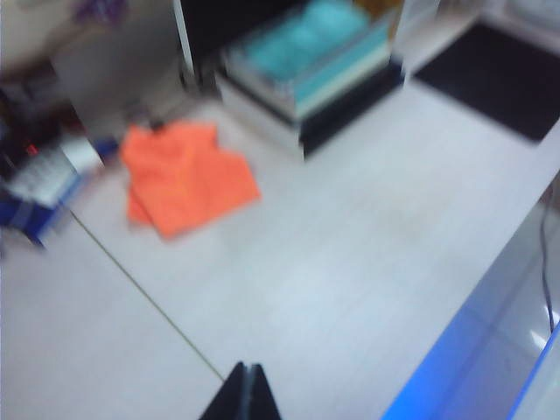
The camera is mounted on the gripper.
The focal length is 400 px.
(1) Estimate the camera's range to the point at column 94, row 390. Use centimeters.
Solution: 45.9 cm
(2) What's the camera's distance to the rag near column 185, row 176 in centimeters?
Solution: 60.3 cm
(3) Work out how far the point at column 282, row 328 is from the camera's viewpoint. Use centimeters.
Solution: 50.5 cm
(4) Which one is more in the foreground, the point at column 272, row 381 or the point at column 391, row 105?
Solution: the point at column 272, row 381
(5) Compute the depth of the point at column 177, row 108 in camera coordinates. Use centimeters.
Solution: 72.3 cm
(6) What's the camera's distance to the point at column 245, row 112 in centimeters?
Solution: 70.9 cm
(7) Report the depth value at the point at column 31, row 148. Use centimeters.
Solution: 60.3 cm
